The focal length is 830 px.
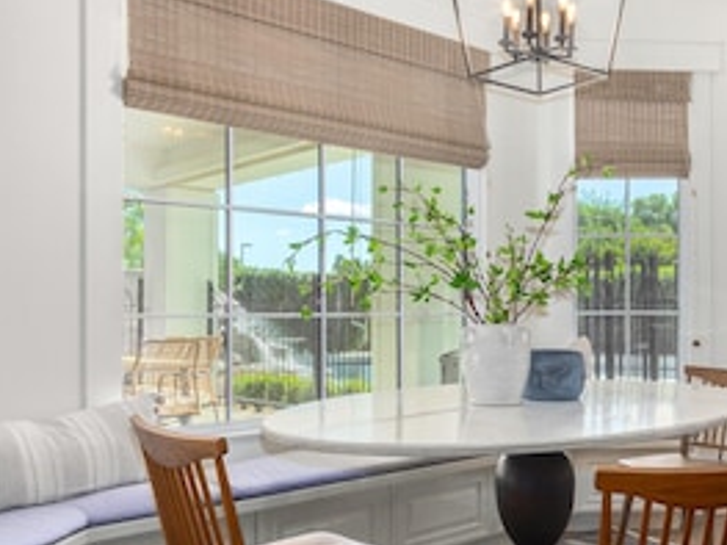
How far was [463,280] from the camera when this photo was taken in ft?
8.32

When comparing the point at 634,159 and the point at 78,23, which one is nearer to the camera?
the point at 78,23

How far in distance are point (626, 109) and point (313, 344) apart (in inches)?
80.7

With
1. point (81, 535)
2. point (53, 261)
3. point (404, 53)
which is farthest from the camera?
point (404, 53)

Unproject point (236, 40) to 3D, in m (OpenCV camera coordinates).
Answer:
(-0.46, -0.89, 3.39)

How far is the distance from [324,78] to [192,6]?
1.97 feet

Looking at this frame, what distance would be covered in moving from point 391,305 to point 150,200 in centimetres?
122

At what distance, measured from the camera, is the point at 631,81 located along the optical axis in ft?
14.0

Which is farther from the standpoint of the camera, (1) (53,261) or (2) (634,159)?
(2) (634,159)

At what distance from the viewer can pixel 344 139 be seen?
145 inches

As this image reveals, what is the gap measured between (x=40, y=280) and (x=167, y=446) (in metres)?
1.31

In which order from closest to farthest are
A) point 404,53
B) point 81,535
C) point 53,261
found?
point 81,535, point 53,261, point 404,53

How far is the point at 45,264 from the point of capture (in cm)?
296

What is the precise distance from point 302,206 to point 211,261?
0.48 metres

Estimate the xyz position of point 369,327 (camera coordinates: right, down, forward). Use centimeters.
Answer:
(5, 26, 393)

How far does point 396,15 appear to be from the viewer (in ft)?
12.9

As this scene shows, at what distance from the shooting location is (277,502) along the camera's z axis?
2842 mm

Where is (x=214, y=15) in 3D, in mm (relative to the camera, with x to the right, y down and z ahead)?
(-533, -969, 3343)

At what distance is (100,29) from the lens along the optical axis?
310cm

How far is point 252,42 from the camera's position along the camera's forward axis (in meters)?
3.43

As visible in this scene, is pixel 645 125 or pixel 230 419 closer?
pixel 230 419

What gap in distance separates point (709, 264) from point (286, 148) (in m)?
2.27

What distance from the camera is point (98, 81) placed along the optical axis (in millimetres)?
3099
